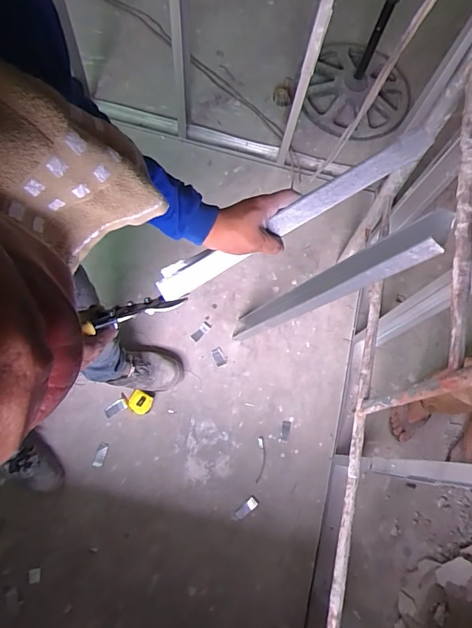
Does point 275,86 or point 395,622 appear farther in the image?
point 275,86

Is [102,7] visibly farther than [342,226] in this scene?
Yes

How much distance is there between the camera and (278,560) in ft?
4.139

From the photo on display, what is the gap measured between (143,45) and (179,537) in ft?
6.146

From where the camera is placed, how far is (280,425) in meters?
1.367

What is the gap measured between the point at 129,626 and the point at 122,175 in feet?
4.626

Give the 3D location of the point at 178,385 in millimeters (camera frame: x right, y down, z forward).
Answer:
(-191, 236, 1407)

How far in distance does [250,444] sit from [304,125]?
1244 millimetres

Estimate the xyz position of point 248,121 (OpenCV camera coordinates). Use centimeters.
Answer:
(4.8, -77.1, 169.5)

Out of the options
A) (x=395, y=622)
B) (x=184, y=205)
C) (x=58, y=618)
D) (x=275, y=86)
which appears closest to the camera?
(x=184, y=205)

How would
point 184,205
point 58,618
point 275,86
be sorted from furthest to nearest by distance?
point 275,86
point 58,618
point 184,205

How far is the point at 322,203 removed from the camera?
0.563 m

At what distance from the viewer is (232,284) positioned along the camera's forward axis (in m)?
1.510

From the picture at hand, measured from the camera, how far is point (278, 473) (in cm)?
132.9

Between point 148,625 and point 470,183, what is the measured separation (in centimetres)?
139.8

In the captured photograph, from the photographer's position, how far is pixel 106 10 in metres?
1.792

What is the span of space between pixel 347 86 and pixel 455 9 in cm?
74.5

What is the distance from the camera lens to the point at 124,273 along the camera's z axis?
152.8 cm

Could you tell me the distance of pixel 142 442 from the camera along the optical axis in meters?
1.374

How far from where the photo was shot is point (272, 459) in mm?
1339

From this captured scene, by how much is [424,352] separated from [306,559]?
75.7 cm

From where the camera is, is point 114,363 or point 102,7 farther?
point 102,7

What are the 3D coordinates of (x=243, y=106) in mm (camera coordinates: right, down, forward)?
(32, -835, 1707)
